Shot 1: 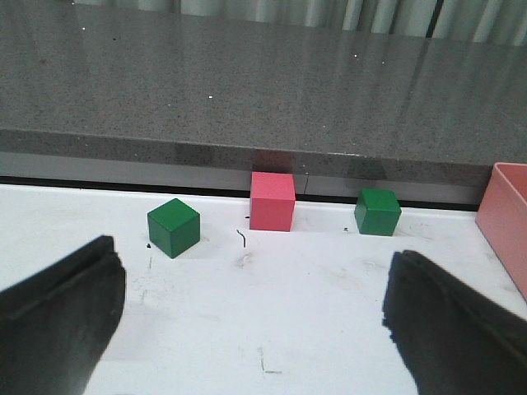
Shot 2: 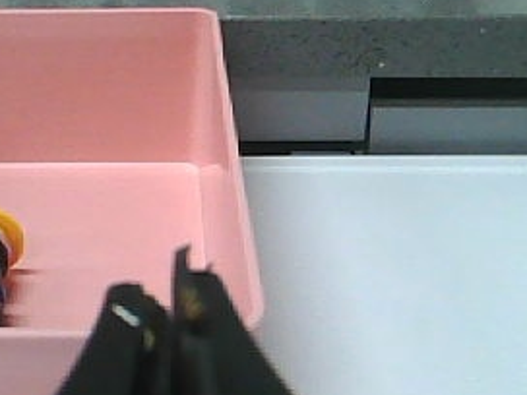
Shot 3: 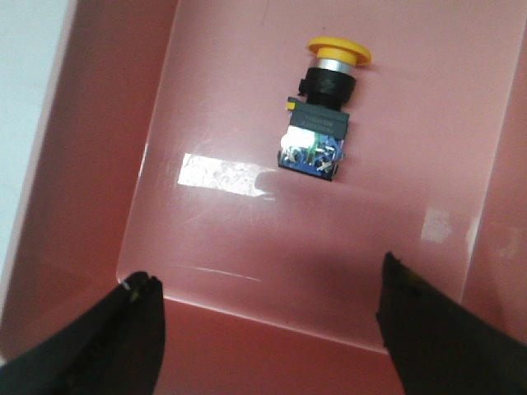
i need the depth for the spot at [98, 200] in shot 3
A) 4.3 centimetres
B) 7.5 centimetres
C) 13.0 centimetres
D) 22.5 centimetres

D)

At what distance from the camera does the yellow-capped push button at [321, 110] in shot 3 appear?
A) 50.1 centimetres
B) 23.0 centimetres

B)

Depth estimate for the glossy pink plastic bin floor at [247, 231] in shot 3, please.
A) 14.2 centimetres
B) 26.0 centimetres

B)

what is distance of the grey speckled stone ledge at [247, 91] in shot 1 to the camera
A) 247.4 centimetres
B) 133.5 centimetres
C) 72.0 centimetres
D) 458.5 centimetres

C)

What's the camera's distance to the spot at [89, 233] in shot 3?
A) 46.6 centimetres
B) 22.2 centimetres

B)

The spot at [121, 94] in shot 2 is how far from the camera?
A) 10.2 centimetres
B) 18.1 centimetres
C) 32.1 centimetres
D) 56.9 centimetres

D)

